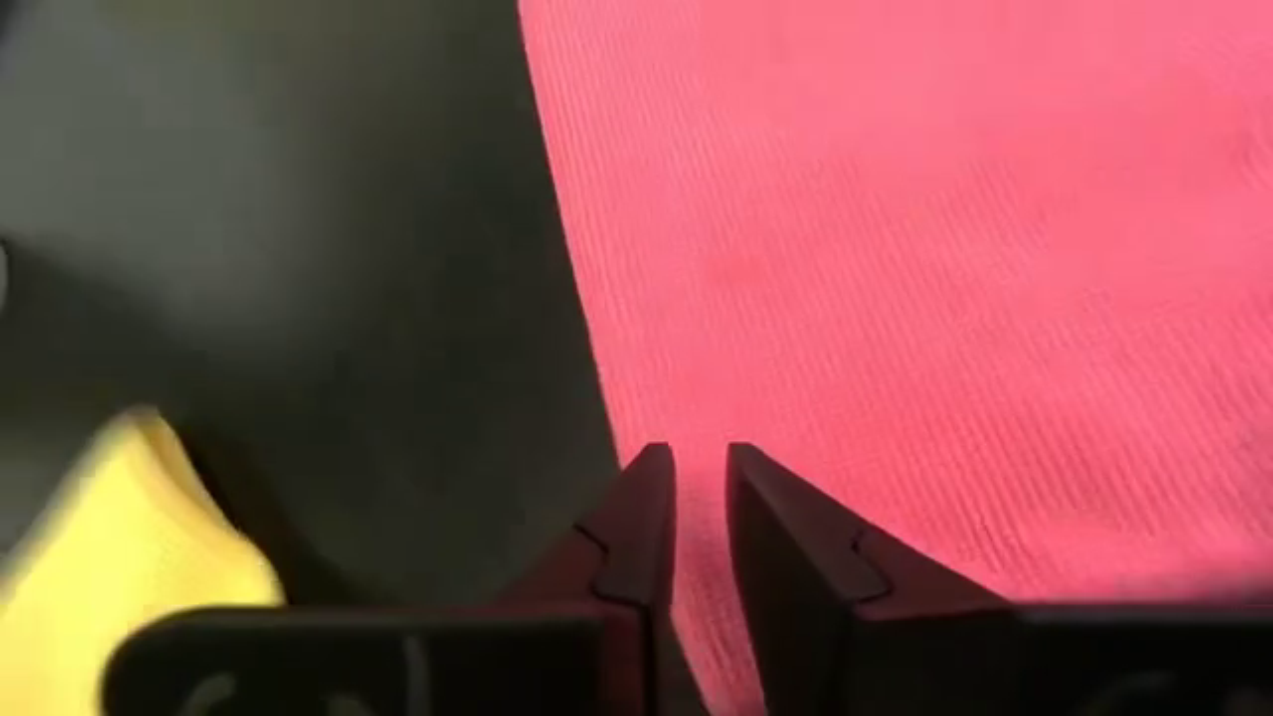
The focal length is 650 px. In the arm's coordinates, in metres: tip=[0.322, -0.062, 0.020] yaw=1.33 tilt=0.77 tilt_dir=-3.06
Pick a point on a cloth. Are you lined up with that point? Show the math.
Cloth: at (917, 199)
Spot straight below the gripper: (726, 499)
Error right in the picture ≈ 0.044 m
Error up in the picture ≈ 0.060 m
Picture right, in the arm's axes = (cos(yaw), sin(yaw)) = (cos(1.33), sin(1.33)) = (0.238, 0.971)
Picture up, in the arm's axes = (-sin(yaw), cos(yaw)) = (-0.971, 0.238)
Move = error right × picture right + error up × picture up = 0.044 × (0.238, 0.971) + 0.060 × (-0.971, 0.238) = (-0.048, 0.057) m
New position = tip + move = (0.322, -0.062) + (-0.048, 0.057) = (0.274, -0.005) m
Length of the move = √((-0.048)² + 0.057²) = 0.075 m
Lined up (within 0.02 m)? 0.075 ≥ 0.02, so no
